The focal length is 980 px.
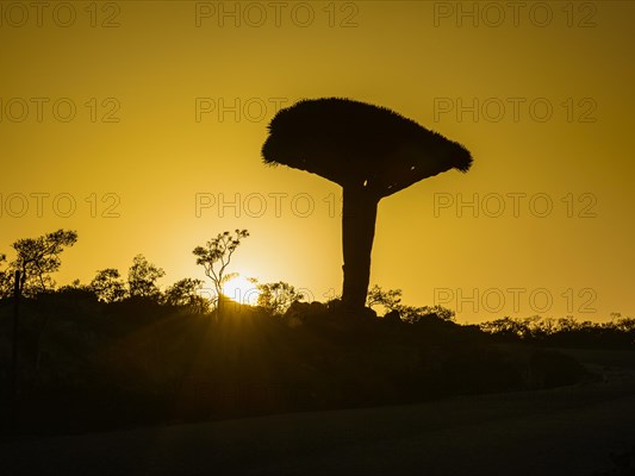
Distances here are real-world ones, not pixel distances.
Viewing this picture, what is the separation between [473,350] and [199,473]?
19.8 m

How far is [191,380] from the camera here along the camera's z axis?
27981mm

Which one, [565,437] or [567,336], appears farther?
[567,336]

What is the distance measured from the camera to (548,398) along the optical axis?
101 feet

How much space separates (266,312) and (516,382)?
10.6 metres

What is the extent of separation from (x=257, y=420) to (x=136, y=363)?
5.32 metres

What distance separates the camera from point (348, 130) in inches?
1415

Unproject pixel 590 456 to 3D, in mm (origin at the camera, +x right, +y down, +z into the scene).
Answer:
(5160, 4135, 18482)

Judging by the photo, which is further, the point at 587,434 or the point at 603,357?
the point at 603,357

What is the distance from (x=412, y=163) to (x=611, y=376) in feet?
38.0

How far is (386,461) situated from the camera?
18508 mm

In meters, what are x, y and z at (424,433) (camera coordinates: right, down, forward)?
(2.45, 4.47, 22.28)

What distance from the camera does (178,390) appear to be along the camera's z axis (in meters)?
27.4

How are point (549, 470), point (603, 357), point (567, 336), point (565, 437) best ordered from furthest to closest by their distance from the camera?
point (567, 336), point (603, 357), point (565, 437), point (549, 470)

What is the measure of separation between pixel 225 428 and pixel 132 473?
553 cm

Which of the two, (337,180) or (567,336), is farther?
(567,336)

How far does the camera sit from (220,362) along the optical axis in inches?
1176

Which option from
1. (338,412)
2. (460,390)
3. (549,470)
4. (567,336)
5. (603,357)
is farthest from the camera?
(567,336)

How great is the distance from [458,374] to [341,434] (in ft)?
40.2

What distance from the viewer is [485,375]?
33.9 m

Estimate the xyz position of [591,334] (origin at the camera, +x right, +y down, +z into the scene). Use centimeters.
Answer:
(1708, 605, 6091)

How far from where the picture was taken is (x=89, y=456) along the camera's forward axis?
1935 cm

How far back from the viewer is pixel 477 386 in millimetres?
32874
